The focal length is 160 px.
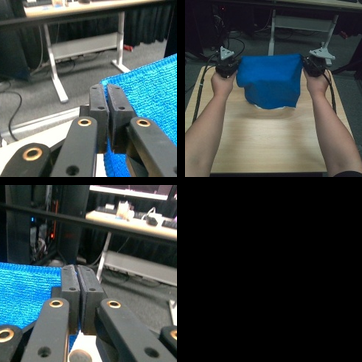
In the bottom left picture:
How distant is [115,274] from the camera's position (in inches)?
77.37

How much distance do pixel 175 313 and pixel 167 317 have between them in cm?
7.2

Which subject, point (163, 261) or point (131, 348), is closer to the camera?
point (131, 348)

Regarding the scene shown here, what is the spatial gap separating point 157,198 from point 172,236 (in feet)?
1.636

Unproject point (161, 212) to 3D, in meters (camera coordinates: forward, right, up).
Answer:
(1.594, 0.662, 0.567)

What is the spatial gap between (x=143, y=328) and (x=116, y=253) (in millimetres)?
1534

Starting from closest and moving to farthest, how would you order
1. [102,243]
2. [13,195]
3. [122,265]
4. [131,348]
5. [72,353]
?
1. [131,348]
2. [72,353]
3. [13,195]
4. [122,265]
5. [102,243]

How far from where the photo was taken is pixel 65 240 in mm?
1733

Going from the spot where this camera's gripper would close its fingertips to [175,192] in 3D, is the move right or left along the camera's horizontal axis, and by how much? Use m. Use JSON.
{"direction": "right", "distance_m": 0.607}

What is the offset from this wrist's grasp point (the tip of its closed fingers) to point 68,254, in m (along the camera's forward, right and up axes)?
(1.549, -0.206, 0.210)

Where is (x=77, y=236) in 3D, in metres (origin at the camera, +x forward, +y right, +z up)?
(1.418, -0.099, 0.329)

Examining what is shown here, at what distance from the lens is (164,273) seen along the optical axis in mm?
1515

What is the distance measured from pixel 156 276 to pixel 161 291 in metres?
0.373

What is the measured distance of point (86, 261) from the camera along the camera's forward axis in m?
2.067

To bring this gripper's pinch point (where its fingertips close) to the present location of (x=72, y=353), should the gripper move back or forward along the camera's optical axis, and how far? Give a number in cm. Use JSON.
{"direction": "forward", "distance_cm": 23.2}

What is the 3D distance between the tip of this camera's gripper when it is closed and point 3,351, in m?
0.070

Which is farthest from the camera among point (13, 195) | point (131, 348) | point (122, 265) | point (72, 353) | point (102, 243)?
point (102, 243)

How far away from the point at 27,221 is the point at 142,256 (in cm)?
125.2

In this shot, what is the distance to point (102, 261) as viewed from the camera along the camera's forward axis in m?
1.543

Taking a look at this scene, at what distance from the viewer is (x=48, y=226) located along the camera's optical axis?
1858 mm

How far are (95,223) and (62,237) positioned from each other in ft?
3.329

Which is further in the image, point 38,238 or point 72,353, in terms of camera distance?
point 38,238

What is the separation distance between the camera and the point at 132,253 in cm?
186.3

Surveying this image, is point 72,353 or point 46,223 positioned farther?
point 46,223

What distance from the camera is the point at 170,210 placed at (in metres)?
1.569

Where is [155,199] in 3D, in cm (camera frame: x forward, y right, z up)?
(127.7, 48.6, 55.1)

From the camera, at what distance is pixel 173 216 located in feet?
5.250
